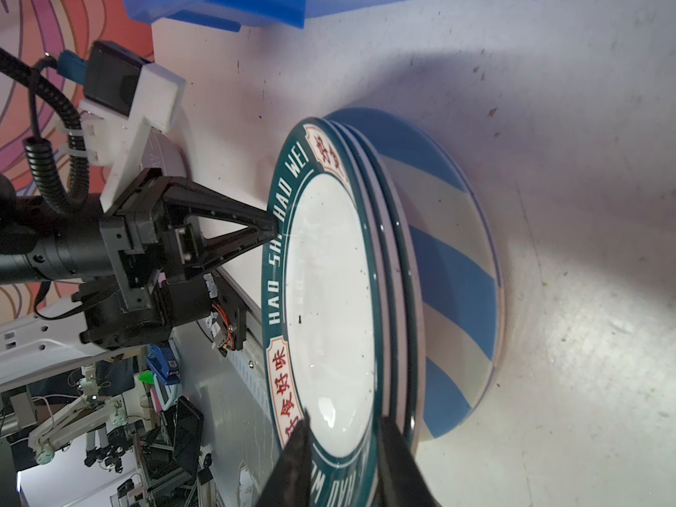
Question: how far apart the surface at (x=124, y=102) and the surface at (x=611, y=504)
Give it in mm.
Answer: 307

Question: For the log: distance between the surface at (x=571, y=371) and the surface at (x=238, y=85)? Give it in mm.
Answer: 339

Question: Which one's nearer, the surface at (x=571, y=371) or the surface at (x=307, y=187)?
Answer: surface at (x=571, y=371)

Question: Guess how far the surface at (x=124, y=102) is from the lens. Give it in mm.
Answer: 194

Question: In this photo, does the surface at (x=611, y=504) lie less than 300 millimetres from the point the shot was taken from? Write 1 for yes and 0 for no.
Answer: 1

